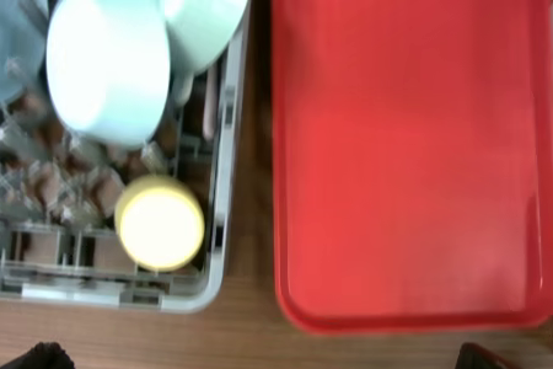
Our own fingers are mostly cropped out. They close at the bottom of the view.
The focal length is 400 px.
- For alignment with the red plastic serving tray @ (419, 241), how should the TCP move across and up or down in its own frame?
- right: 157 millimetres, down: 122 millimetres
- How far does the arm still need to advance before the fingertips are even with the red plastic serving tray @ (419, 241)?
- about 281 millimetres
